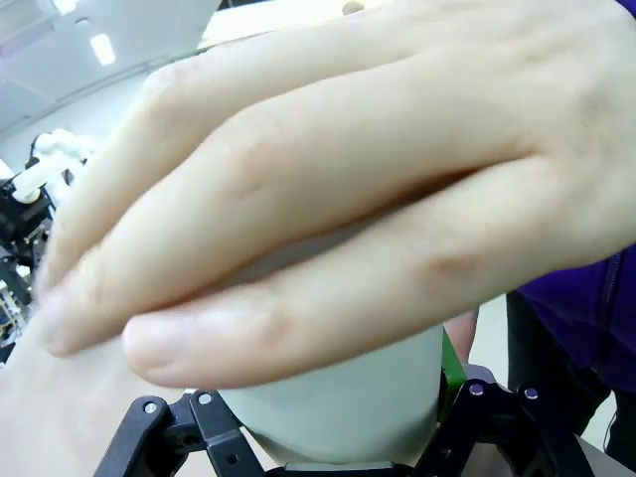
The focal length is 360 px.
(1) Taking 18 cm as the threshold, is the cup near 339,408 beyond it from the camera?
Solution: no
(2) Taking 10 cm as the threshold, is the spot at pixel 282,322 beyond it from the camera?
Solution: no
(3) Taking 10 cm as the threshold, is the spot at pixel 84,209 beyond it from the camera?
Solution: no
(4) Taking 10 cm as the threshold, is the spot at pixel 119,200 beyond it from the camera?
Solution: no
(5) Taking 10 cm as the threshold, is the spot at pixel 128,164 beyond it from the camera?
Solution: no
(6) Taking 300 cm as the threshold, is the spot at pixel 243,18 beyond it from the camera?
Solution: yes
